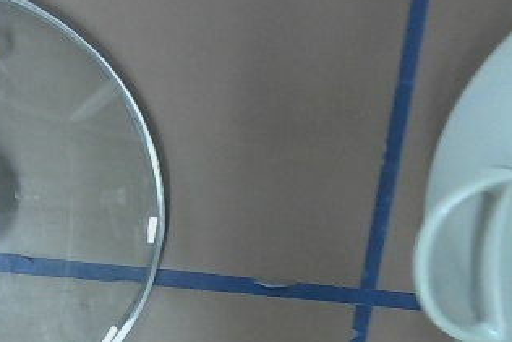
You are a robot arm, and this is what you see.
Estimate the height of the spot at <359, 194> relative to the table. 0 millimetres.
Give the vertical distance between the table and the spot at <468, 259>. 96 millimetres.
